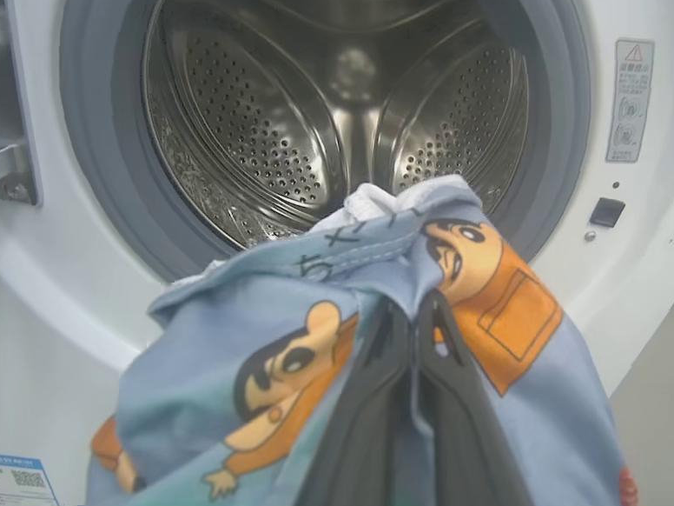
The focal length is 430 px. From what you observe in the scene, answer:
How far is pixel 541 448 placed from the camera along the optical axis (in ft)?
0.312

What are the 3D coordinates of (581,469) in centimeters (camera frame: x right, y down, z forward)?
(5.9, 5.3, 9.4)

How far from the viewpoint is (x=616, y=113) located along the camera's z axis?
25.8cm

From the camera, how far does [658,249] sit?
29.0cm

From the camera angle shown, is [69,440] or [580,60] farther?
[69,440]

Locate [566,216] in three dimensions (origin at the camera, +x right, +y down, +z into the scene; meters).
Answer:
(0.176, -0.028, 0.301)

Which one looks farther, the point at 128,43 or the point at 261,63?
the point at 261,63

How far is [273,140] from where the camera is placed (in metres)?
0.650

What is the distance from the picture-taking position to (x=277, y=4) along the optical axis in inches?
21.64

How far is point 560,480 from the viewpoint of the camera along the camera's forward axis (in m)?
0.093

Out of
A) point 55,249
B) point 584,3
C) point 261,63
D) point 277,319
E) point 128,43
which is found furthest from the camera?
point 261,63

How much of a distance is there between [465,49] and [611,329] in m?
0.416

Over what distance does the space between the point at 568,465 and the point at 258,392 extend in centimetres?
7.5

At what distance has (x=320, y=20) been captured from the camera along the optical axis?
55.1 cm

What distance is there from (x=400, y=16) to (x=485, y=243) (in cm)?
52.9

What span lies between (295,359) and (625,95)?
11.27 inches

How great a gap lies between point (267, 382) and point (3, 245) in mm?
311

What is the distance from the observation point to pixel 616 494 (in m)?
0.092

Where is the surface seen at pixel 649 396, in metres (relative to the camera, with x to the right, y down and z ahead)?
(0.657, 0.309, 0.786)

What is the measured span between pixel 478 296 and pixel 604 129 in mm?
244

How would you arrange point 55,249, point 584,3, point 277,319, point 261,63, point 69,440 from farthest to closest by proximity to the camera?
point 261,63 > point 69,440 > point 55,249 > point 584,3 > point 277,319

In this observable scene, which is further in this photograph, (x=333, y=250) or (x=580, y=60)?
(x=580, y=60)

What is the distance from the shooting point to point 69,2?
0.826 ft
